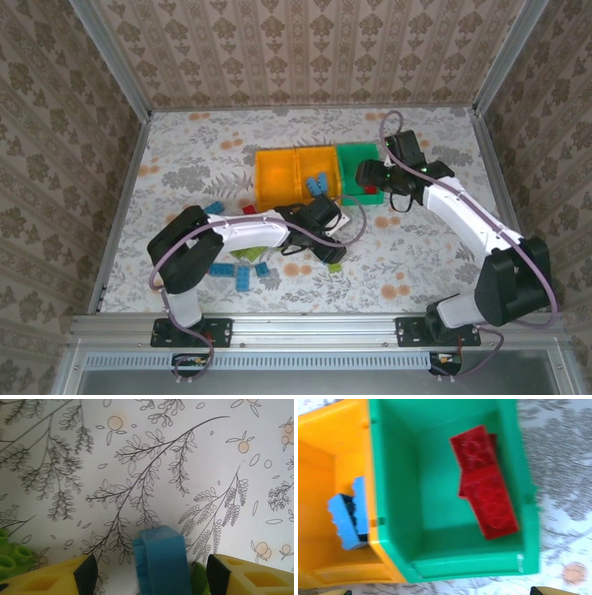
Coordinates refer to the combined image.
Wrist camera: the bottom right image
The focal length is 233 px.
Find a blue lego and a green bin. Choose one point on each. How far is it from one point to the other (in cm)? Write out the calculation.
Blue lego: pixel (348, 519), depth: about 25.4 cm
Green bin: pixel (395, 487), depth: about 20.6 cm
Gap across the image: about 6.8 cm
Depth gap = 25.4 - 20.6 = 4.8 cm
Straight-line distance = sqrt(gap across the image^2 + depth gap^2) = sqrt(6.8^2 + 4.8^2) = 8.3 cm
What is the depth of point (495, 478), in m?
0.184
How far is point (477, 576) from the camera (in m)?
0.203
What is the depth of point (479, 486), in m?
0.189
